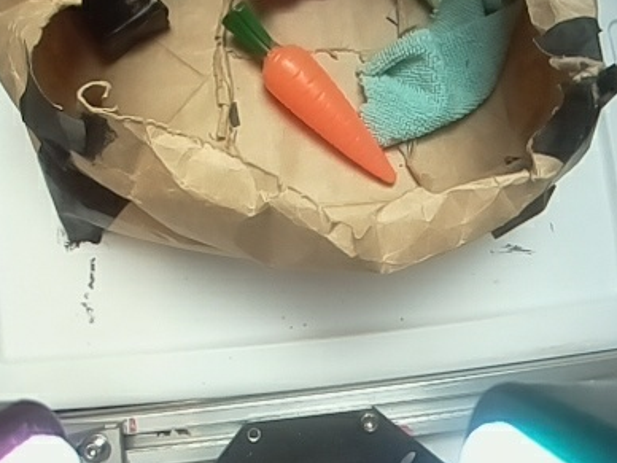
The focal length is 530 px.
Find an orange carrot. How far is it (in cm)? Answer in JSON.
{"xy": [322, 104], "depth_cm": 27.7}
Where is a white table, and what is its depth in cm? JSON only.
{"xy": [294, 319], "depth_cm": 29.0}
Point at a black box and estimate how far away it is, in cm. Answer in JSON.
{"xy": [121, 0], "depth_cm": 28.2}
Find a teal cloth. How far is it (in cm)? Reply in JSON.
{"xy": [438, 58], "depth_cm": 27.7}
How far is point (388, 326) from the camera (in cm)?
28.8
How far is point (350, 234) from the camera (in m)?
0.170
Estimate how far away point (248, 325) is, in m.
0.290
